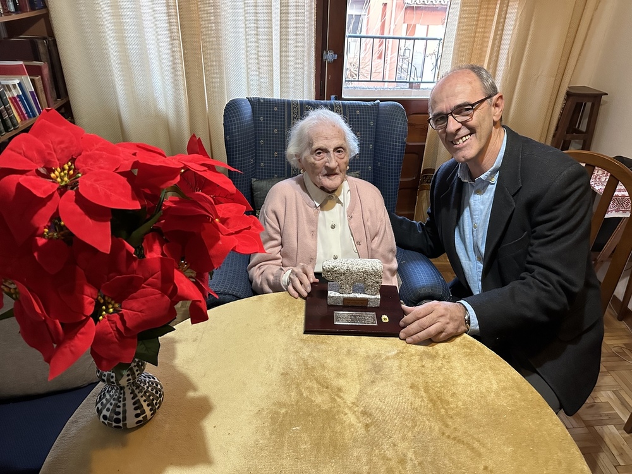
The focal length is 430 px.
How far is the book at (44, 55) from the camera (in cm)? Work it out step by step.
Edge pixels: (29, 35), (67, 96)
Physical span ≈ 38.5 cm
Span in the image = sqrt((67 - 29)^2 + (96 - 35)^2) = 72 px
Depth = focal length * physical span / span in the image = 430 * 38.5 / 72 = 229.9 cm
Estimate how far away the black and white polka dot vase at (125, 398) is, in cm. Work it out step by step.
Edge pixels: (134, 359), (134, 427)
Physical span ≈ 14.2 cm
Span in the image = 427 - 359 = 68 px
Depth = focal length * physical span / span in the image = 430 * 14.2 / 68 = 89.8 cm
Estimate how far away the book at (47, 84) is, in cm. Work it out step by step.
Edge pixels: (33, 61), (52, 106)
Physical span ≈ 25.1 cm
Span in the image = sqrt((52 - 33)^2 + (106 - 61)^2) = 49 px
Depth = focal length * physical span / span in the image = 430 * 25.1 / 49 = 220.3 cm
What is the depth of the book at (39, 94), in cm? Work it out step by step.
Edge pixels: (34, 76), (44, 108)
Physical span ≈ 16.8 cm
Span in the image = sqrt((44 - 34)^2 + (108 - 76)^2) = 34 px
Depth = focal length * physical span / span in the image = 430 * 16.8 / 34 = 212.5 cm
